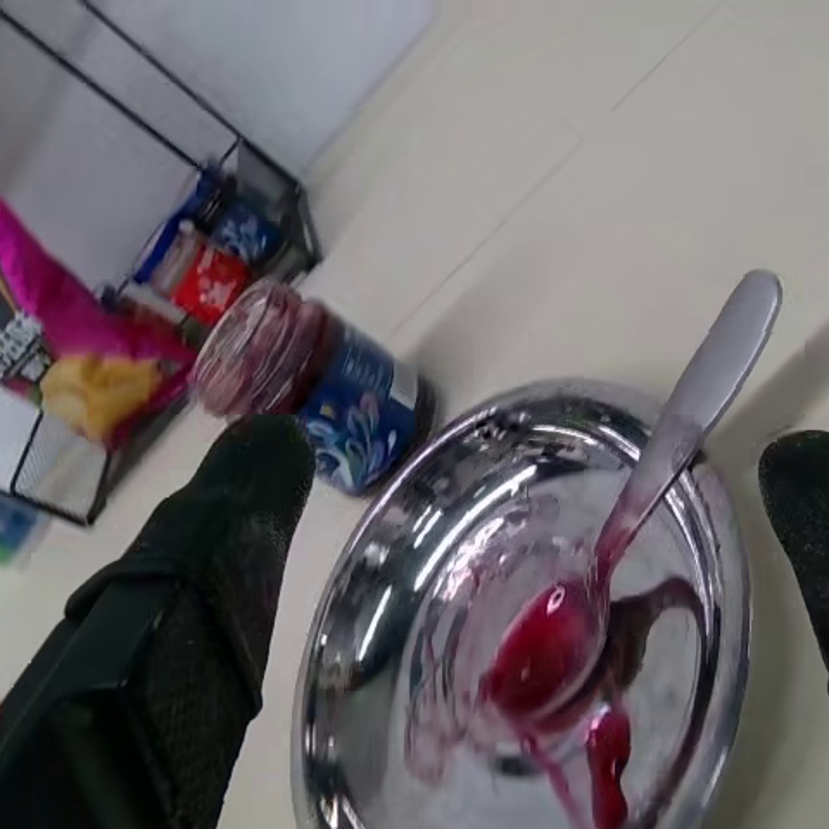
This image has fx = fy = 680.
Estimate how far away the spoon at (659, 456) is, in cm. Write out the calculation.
Actual size ≈ 12.6 cm
Edge pixels: (509, 719), (765, 271)
Size in pixels = √((765 − 509)² + (719 − 271)²) = 516 px
Distance = focal length × actual size / size in pixels = 680 × 12.6 / 516 = 16.6 cm
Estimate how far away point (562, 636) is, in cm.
16.9
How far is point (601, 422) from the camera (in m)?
0.19
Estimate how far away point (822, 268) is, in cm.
18.3
